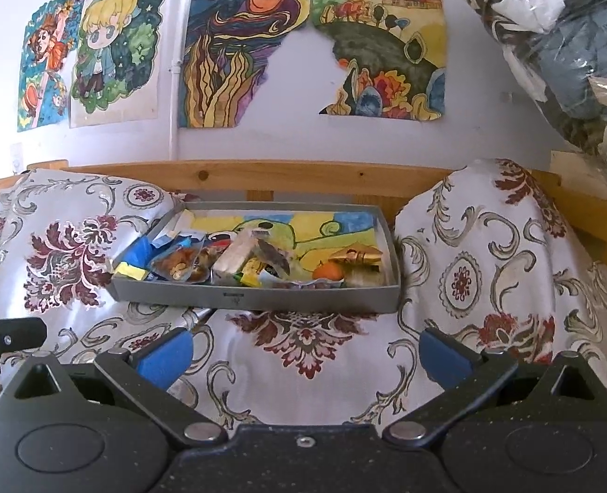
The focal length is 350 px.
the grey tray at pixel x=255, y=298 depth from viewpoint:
382 mm
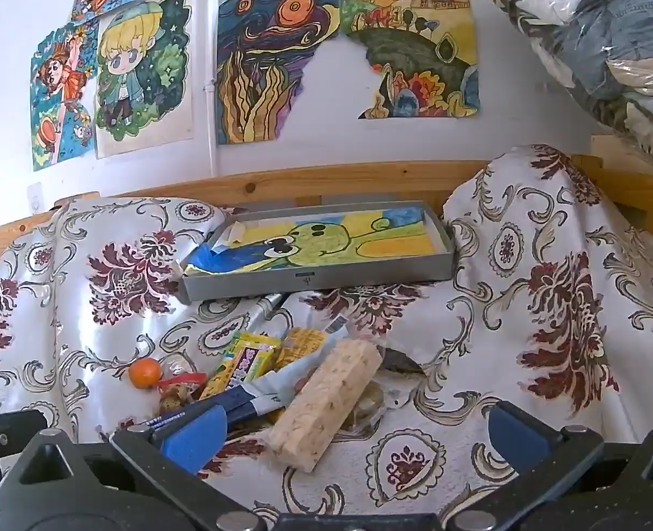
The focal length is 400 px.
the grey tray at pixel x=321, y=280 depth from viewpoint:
499 mm
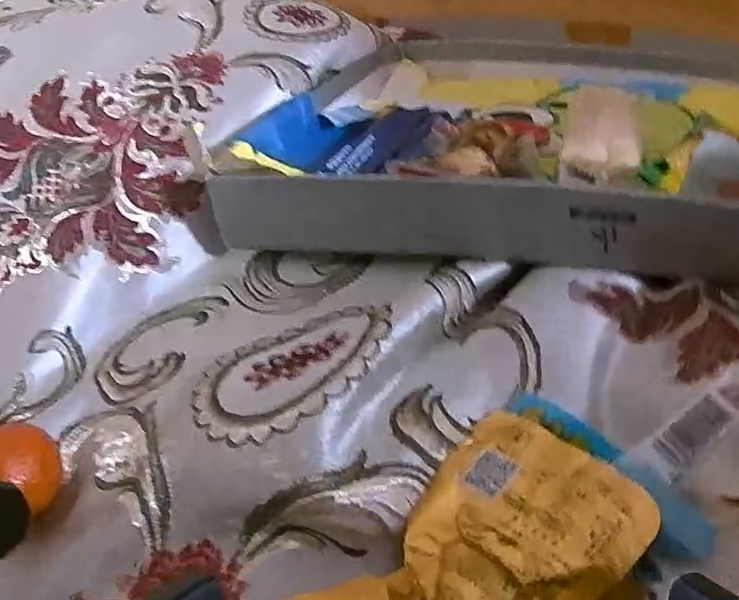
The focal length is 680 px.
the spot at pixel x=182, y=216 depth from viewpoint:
322 mm
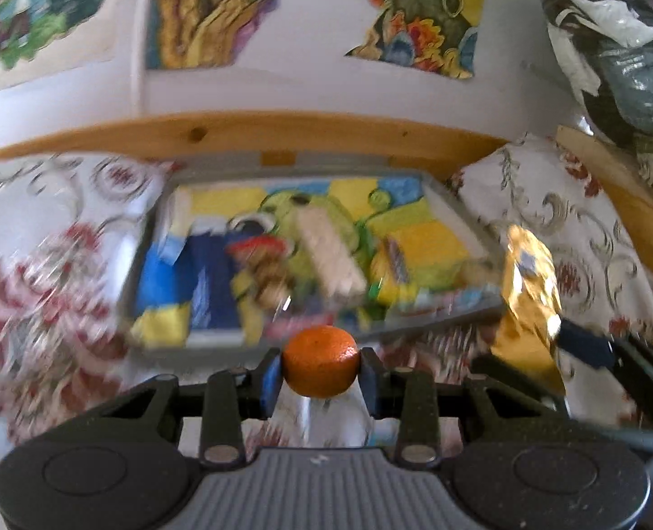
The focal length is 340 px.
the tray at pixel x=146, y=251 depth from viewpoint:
283 mm
